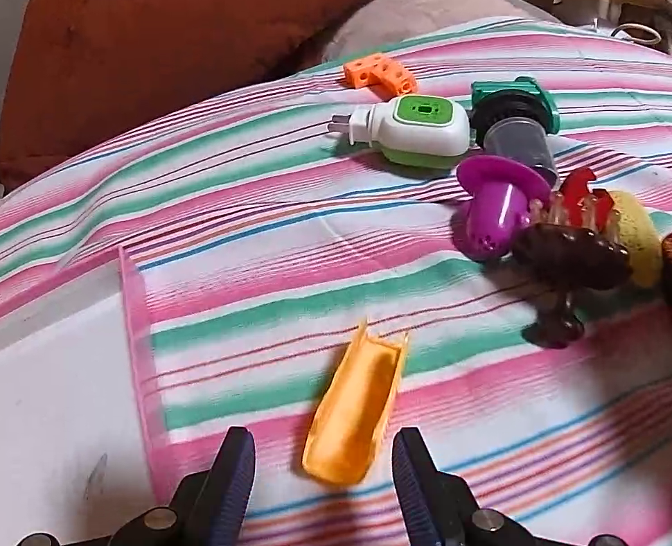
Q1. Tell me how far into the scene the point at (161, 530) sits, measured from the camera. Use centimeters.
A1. 6.6 cm, roughly.

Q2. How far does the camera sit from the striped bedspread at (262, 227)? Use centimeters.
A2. 24.3 cm from the camera.

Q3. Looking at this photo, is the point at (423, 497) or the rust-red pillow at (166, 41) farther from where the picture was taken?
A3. It's the rust-red pillow at (166, 41).

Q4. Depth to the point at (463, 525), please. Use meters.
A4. I'd say 0.071 m.

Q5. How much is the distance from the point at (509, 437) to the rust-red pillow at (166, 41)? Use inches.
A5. Straight line: 18.3 in.

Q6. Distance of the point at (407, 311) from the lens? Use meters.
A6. About 0.206 m.

